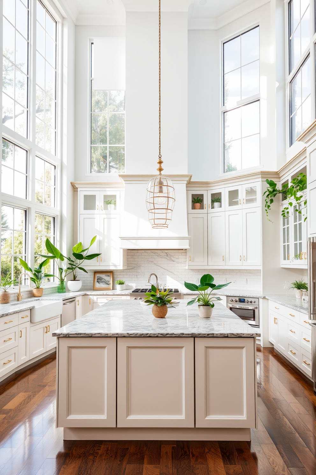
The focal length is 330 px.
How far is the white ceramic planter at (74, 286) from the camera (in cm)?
627.7
